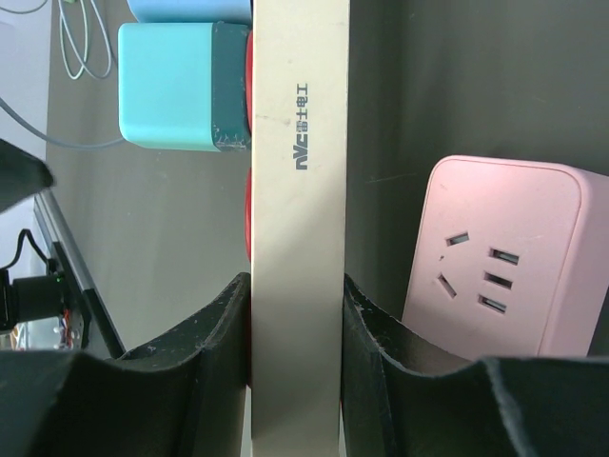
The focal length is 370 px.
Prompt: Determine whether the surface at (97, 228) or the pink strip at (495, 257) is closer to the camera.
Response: The pink strip at (495, 257)

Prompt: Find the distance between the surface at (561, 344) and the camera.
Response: 3.4 inches

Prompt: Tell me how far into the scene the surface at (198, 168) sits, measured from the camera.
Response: 10.3 inches

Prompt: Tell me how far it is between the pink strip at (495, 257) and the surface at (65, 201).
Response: 24.7 inches

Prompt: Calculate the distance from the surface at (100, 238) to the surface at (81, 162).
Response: 4.7 inches

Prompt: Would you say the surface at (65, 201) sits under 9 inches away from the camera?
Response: No

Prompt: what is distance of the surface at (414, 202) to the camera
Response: 5.6 inches

